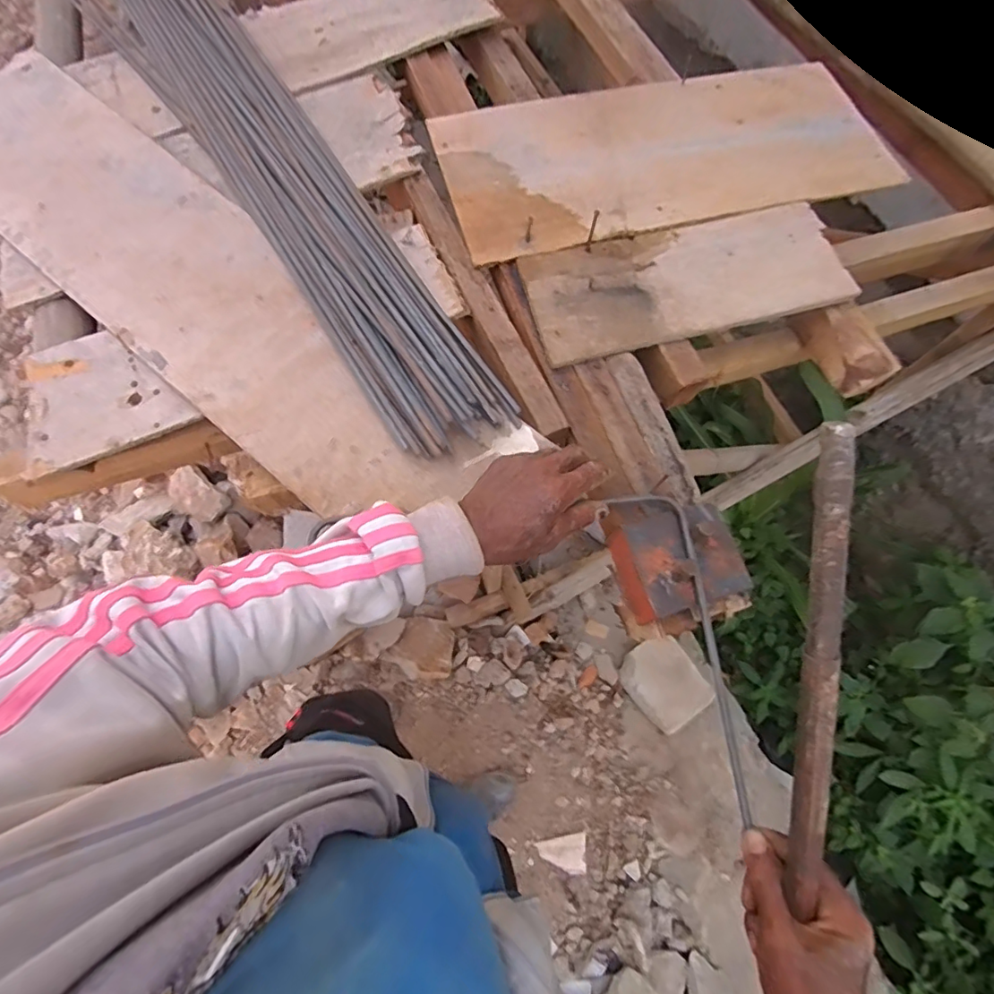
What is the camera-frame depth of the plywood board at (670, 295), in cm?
60.0
